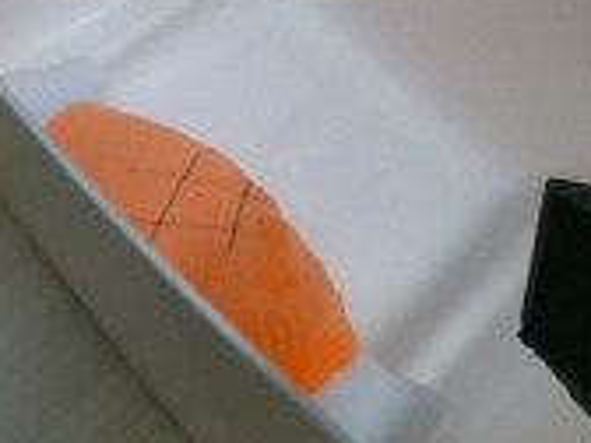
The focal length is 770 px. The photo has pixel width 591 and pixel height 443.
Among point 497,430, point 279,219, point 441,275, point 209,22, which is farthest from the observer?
point 209,22

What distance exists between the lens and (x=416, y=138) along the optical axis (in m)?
0.328

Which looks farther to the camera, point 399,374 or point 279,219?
point 399,374

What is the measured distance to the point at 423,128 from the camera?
0.330 m

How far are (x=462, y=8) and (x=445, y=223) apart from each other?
0.275 ft

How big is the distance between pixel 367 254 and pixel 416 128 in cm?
6.3

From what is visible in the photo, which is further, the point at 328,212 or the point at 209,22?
the point at 209,22

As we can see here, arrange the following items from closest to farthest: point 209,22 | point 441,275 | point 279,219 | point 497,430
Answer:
point 279,219, point 497,430, point 441,275, point 209,22

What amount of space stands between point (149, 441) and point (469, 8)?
0.655ft

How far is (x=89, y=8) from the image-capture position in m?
0.311

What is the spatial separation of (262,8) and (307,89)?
1.83 inches

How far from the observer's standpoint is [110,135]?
0.798 feet

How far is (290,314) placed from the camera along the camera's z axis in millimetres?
233

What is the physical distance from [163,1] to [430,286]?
165 mm

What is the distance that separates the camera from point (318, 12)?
34.5 centimetres

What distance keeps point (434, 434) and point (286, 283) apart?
0.081 meters

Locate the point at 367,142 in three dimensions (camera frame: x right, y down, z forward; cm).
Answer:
(2.8, -3.3, 32.3)

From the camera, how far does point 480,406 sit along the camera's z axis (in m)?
0.284

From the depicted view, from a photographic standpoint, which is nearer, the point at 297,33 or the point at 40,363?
the point at 40,363

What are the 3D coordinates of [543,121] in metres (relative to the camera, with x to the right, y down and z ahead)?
(0.093, -0.039, 0.308)

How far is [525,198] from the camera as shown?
0.322 meters

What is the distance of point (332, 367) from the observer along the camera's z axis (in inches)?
9.56

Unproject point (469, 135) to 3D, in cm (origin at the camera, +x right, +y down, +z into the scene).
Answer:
(7.0, -3.6, 32.7)
